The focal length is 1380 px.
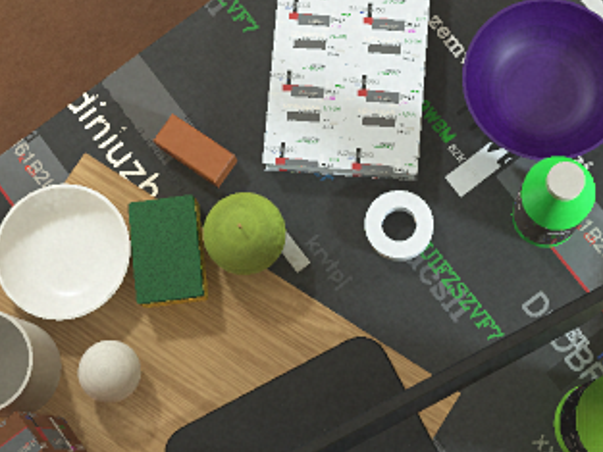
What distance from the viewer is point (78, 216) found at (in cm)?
128.6

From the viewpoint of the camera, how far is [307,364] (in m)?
1.245

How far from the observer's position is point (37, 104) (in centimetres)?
180.1

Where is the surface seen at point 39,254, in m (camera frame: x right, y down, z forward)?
(-0.242, 0.026, 1.284)

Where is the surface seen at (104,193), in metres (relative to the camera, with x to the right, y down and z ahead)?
(-0.184, -0.031, 1.294)

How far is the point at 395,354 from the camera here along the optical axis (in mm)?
1251

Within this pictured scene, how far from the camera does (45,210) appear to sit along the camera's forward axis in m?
1.283

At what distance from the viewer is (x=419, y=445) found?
1227mm

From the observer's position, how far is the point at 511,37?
1.276m

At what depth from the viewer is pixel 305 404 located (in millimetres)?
1239

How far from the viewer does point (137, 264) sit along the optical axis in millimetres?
1245
